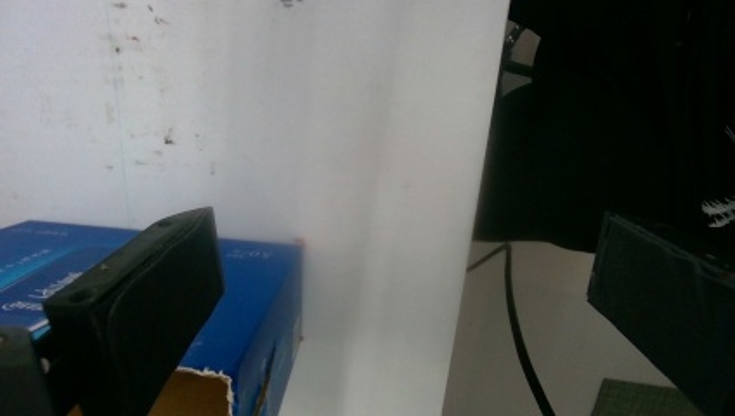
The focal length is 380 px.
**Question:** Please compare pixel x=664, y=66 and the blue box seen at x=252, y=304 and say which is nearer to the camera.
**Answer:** The blue box seen at x=252, y=304.

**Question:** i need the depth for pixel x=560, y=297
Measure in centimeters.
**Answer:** 106.3 centimeters.

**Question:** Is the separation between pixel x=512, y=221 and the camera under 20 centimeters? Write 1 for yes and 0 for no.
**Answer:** 0

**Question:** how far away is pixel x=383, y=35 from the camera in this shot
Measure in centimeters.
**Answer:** 28.2 centimeters.

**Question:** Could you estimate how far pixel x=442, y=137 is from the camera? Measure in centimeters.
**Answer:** 30.1 centimeters.

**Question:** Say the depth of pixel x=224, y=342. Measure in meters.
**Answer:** 0.195 meters.

